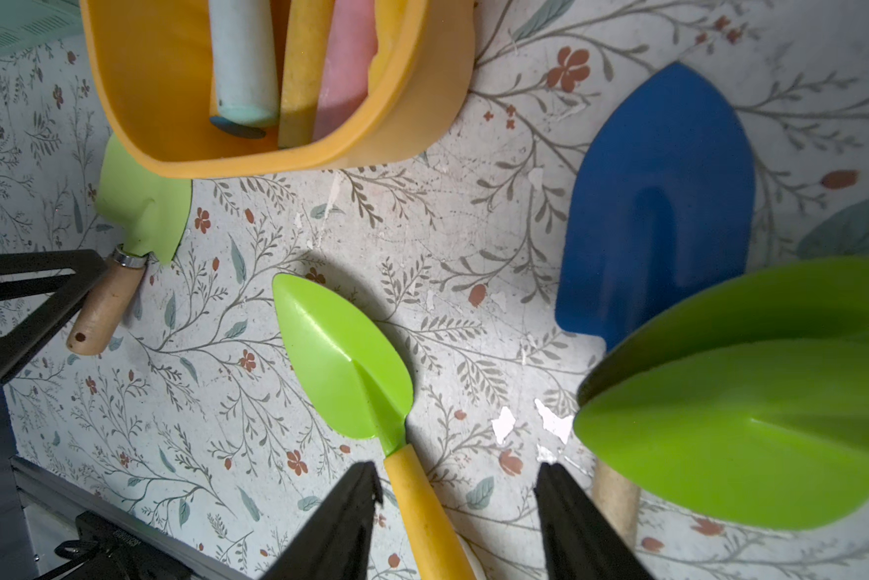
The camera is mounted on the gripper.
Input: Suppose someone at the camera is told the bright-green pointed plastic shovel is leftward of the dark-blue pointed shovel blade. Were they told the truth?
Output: yes
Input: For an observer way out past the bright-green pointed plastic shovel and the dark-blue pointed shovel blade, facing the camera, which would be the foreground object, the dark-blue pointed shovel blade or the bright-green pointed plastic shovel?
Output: the bright-green pointed plastic shovel
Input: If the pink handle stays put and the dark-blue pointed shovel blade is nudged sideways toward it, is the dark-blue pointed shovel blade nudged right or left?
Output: left
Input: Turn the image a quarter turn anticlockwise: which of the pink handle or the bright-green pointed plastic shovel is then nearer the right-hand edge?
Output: the bright-green pointed plastic shovel
